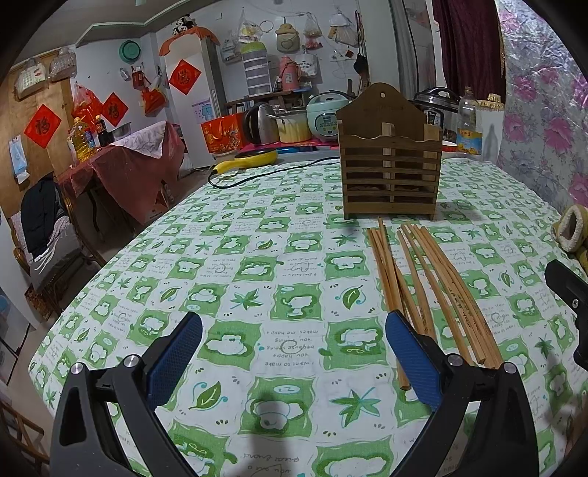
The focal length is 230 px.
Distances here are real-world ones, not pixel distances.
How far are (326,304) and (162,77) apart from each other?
3211 mm

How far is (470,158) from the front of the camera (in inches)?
22.64

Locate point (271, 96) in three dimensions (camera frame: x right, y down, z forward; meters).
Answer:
(-0.222, -1.430, 1.748)

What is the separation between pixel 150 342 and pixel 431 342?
20.8 centimetres

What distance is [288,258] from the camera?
0.817 feet

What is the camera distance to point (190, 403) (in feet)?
0.38

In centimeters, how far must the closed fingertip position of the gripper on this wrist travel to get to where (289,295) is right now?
7.1

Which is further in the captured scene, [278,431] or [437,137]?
[437,137]

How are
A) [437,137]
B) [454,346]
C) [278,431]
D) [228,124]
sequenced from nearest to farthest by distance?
[278,431]
[454,346]
[437,137]
[228,124]

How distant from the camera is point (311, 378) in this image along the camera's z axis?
133 millimetres

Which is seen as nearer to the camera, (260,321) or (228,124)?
(260,321)

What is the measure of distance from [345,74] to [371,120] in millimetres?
2279

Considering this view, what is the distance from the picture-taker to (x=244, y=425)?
0.10m

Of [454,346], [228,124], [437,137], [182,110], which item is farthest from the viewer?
[182,110]

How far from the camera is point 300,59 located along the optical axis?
66.32 inches

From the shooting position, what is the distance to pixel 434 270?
0.20 metres

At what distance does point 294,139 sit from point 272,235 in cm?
83.3

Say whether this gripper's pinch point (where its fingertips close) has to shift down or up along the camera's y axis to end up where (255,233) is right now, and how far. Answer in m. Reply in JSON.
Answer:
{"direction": "up", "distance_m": 0.057}

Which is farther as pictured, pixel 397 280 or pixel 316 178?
pixel 316 178

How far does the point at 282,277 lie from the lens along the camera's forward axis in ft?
0.73

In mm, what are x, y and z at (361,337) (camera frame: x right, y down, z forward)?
(50, 66, 156)

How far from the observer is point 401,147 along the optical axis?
245 mm

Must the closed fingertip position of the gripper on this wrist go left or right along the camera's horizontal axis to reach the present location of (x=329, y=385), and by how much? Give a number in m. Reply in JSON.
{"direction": "right", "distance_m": 0.022}

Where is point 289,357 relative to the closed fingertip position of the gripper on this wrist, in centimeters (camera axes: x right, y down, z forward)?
(-0.4, 4.2, 1.8)

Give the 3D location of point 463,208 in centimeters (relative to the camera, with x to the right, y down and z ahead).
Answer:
(28.6, -7.0, 30.3)

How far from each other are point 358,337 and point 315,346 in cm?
3.3

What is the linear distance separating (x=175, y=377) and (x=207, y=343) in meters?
0.09
